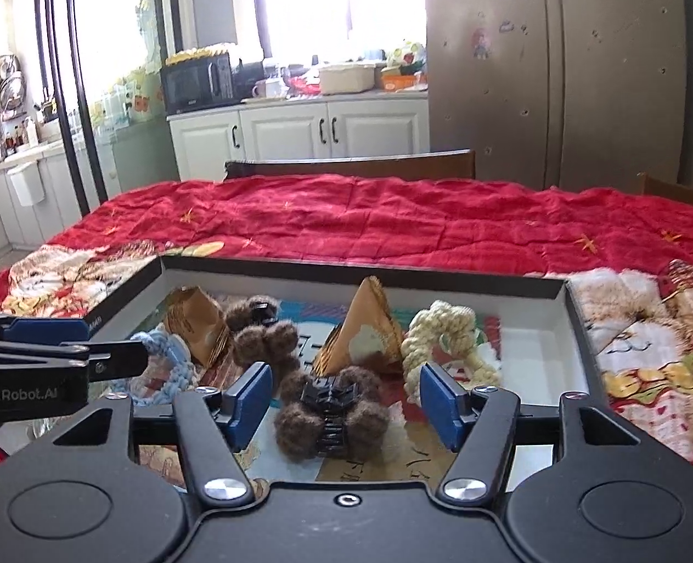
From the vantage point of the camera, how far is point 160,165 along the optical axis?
207.4 cm

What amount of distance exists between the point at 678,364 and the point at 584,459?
0.231m

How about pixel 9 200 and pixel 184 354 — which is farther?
pixel 9 200

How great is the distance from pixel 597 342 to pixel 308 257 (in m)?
0.263

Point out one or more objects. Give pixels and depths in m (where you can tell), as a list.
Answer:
- cone (366, 331): 0.218 m
- cream ring (440, 342)

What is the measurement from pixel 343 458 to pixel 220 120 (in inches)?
76.80

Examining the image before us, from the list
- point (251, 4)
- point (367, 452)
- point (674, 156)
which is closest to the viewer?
point (367, 452)

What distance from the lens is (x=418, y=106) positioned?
5.078 feet

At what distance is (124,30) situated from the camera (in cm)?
164.6

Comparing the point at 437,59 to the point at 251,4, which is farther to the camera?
the point at 251,4

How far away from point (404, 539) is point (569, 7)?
139.3 centimetres

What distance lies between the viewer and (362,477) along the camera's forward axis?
17.5cm

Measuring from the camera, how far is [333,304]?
294mm

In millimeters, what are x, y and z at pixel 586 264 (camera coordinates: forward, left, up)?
(318, -213, 14)

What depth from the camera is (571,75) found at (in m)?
1.015

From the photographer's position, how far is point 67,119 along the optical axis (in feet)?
4.626

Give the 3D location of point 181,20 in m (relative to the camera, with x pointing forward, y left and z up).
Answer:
(1.904, 0.978, 1.534)

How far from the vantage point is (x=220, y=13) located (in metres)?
1.890
